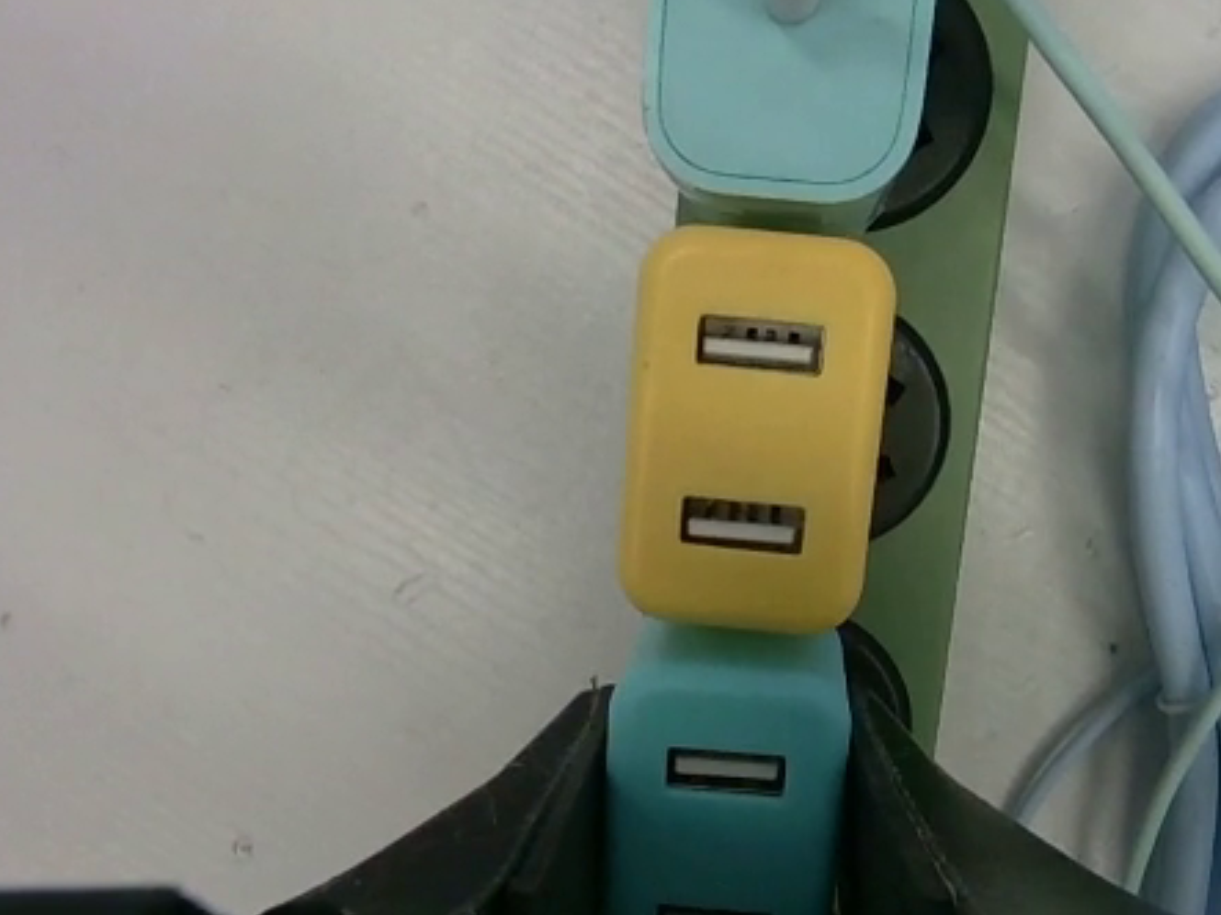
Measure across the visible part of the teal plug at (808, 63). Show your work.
Physical size: about 2.7 cm
Edges: (649, 51), (924, 72)
Size in pixels = sqrt((924 - 649)^2 + (72 - 51)^2) = 276 px
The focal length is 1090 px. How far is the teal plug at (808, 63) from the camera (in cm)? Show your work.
Distance from the camera = focal length * physical size / size in pixels = 1090 * 2.7 / 276 = 10.7 cm
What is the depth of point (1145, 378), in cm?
16.1
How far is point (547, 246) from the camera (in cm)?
18.4
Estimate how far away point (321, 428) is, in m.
0.192
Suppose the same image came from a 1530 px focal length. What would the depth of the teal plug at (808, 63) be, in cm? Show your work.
Distance from the camera = focal length * physical size / size in pixels = 1530 * 2.7 / 276 = 15.0 cm
